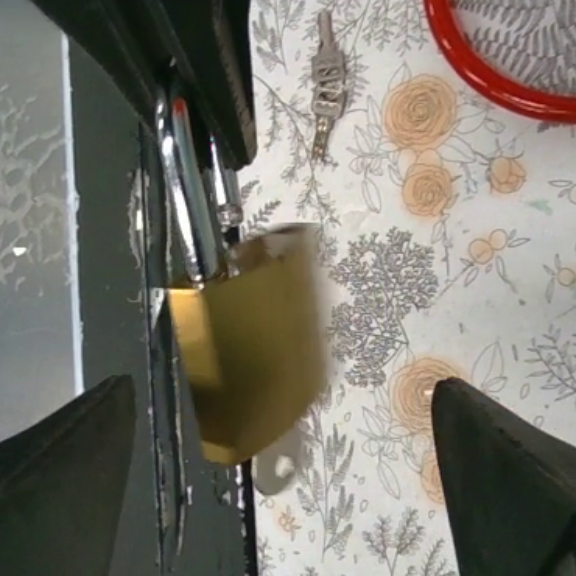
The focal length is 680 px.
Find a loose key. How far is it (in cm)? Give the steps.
Pixel: (326, 83)
Opposite edges: (330, 11), (330, 139)
Size in the image = 139 - 11 = 128 px
Real size ≈ 7.2 cm
Distance = focal length * real size / size in the image = 680 * 7.2 / 128 = 38.2 cm
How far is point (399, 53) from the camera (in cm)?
35.6
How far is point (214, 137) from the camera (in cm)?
14.0
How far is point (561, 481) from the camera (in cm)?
8.7
